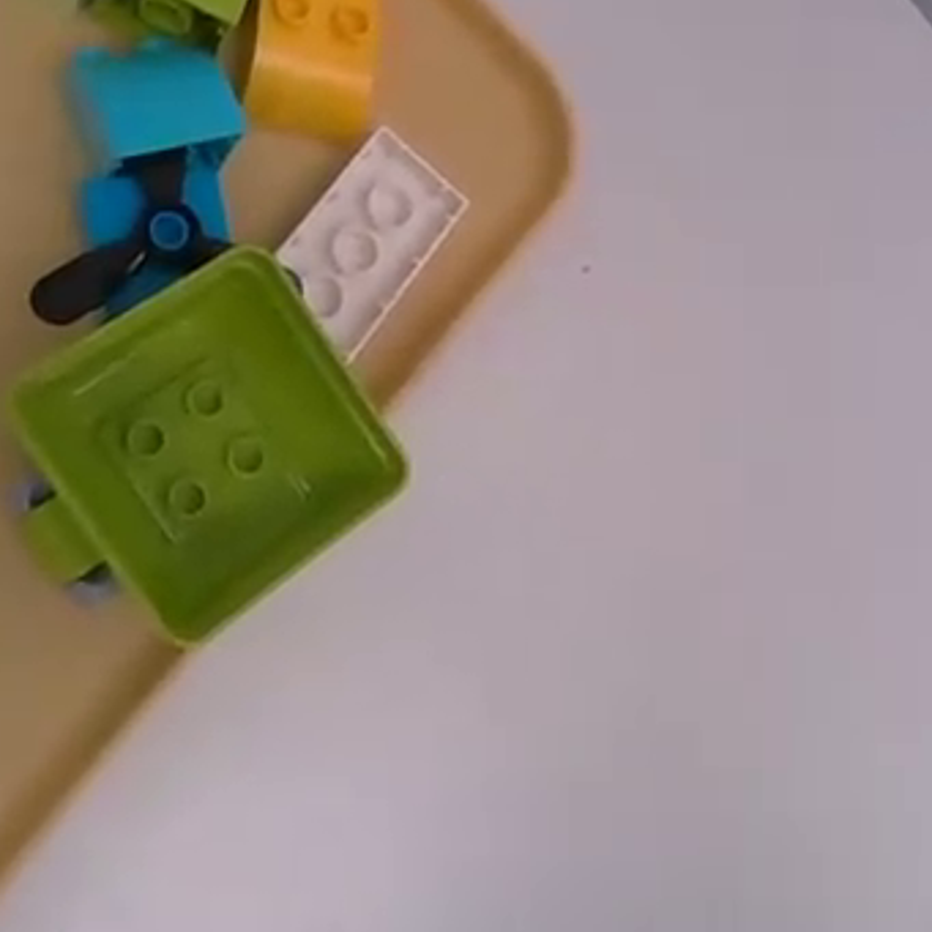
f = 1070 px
Scrolling through this picture from its lower end, which of the white brick at <375, 241> or the yellow brick at <315, 17> do you come across first? Format: JSON

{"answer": "the white brick"}

If someone blew on the yellow brick at <315, 17> from the side facing the middle of the photo, which way would it drift in the image, right or left? Format: JSON

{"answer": "left"}

